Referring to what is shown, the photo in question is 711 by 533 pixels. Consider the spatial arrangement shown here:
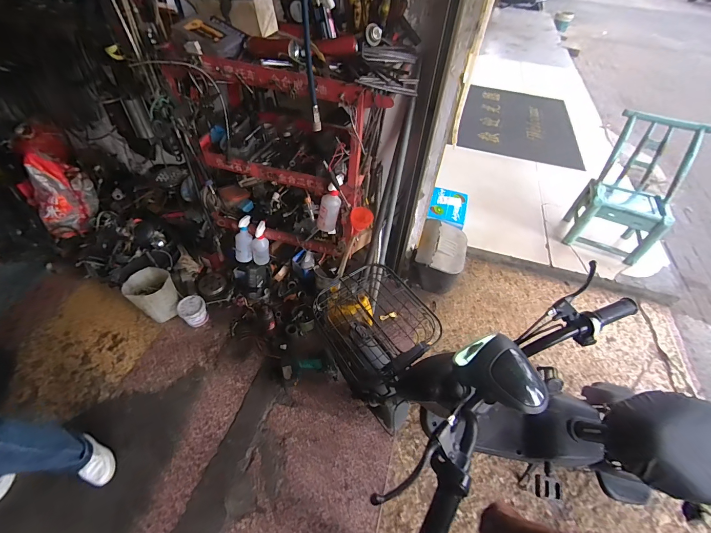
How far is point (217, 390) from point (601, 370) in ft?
5.527

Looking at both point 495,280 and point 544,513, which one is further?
point 495,280

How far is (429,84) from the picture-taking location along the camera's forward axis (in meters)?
1.099

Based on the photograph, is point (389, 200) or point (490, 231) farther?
point (490, 231)

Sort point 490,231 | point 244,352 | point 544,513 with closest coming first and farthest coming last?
point 544,513 → point 244,352 → point 490,231

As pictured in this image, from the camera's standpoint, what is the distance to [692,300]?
1.866 m

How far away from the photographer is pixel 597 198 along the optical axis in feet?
5.648

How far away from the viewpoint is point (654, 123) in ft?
5.352

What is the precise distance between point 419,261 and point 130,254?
4.450ft

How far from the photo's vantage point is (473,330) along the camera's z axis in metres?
1.586

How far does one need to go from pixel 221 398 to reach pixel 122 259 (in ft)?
2.601

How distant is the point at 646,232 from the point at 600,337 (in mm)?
638

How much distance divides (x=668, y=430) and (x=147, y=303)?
1779mm

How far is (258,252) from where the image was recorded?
1.449 m

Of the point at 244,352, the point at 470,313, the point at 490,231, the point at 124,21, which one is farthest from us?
the point at 490,231

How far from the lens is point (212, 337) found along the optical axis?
1.499 metres

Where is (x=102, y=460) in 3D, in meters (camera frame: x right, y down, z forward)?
(-0.870, 0.665, 1.128)

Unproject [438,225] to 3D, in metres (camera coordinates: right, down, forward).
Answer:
(0.440, -0.219, 1.742)

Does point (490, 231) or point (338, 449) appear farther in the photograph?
point (490, 231)

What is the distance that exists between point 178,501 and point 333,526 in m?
0.524

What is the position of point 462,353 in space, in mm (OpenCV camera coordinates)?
(211, 173, 650)

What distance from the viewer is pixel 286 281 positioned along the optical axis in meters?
1.633

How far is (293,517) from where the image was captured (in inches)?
43.35
